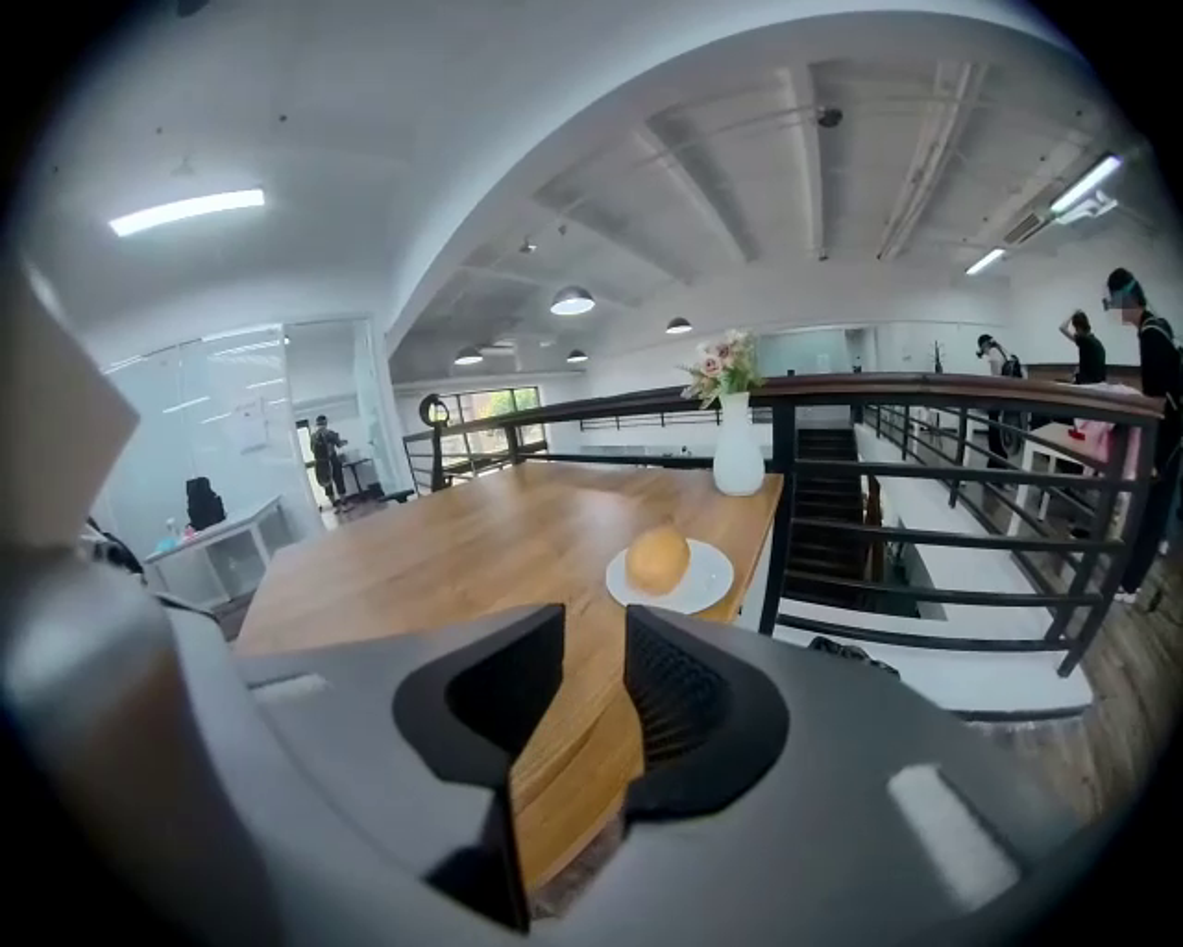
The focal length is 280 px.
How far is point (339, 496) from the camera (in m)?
3.480
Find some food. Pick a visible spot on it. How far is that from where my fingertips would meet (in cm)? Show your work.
Where the fingertips would meet: pixel (576, 601), depth ≈ 10.7 cm
Food: pixel (658, 557), depth ≈ 29.3 cm
Forward = object depth - fingertip depth = 29.3 - 10.7 = 18.6 cm
Right of the fingertips ≈ 7.9 cm
Down from the fingertips ≈ 4.2 cm
Distance = √(forward² + right² + down²) = √(18.6² + 7.9² + 4.2²) = 20.6 cm
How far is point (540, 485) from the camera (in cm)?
84.3
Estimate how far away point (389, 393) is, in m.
2.622
